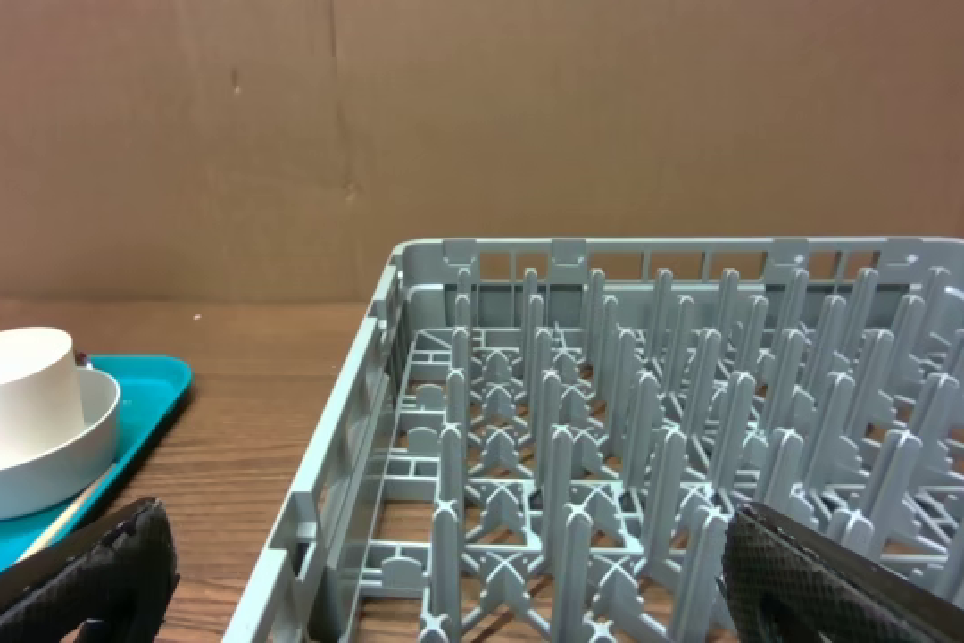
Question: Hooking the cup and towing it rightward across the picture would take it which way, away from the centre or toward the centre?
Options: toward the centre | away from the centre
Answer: toward the centre

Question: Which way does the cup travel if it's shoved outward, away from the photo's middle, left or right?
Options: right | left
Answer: left

